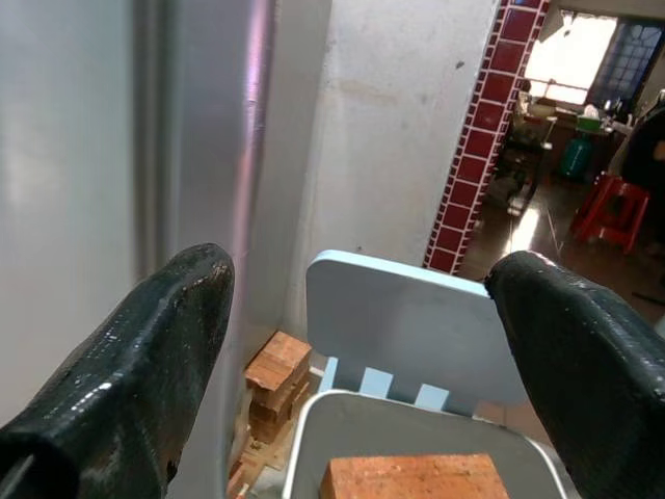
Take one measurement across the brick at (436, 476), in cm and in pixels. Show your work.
Physical size: about 20.8 cm
Opposite edges: (324, 476), (499, 476)
Size in the image = 499 - 324 = 175 px
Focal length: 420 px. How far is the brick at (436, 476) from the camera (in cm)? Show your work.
Distance = focal length * physical size / size in the image = 420 * 20.8 / 175 = 49.9 cm
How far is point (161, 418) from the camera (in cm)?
6.5
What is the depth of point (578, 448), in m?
0.072
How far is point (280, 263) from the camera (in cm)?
99.0
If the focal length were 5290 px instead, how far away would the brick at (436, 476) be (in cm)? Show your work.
Distance = focal length * physical size / size in the image = 5290 * 20.8 / 175 = 628.8 cm
